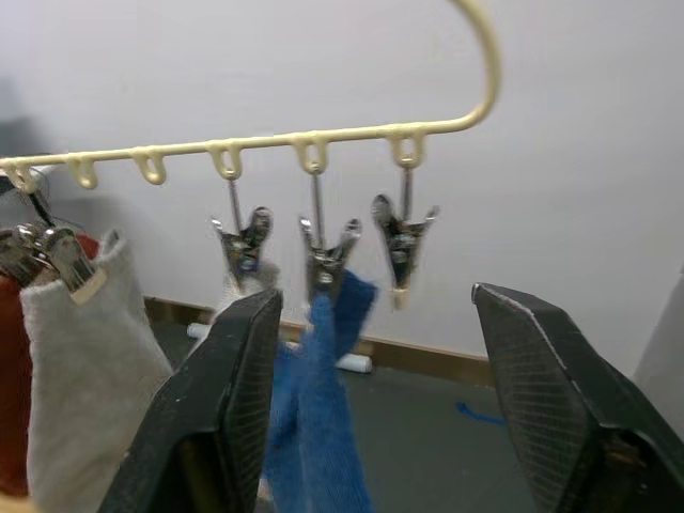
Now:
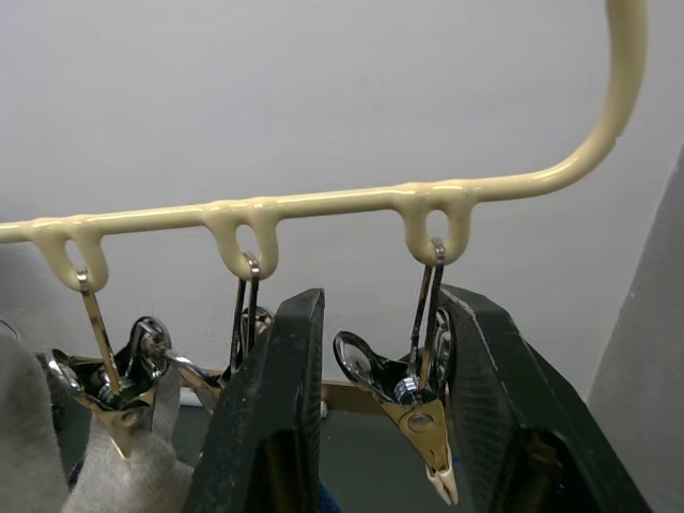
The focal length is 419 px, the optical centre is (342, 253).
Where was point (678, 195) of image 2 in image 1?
out of view
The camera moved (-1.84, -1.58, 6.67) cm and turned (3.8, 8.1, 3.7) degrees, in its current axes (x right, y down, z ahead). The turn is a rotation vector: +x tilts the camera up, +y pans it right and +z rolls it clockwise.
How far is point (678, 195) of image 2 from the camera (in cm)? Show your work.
In image 1: out of view, so can't triangulate
Depth by eye ~ 66.4 cm
